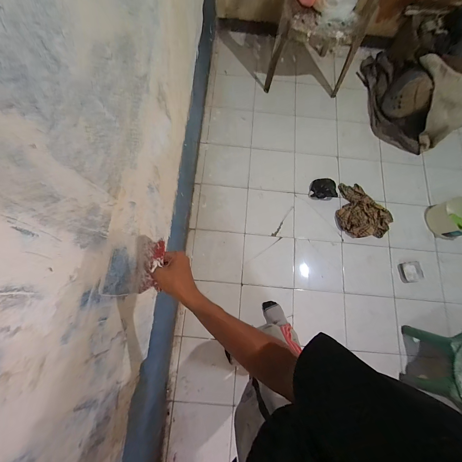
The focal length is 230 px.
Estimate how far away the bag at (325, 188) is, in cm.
150.9
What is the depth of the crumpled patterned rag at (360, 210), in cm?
148.8
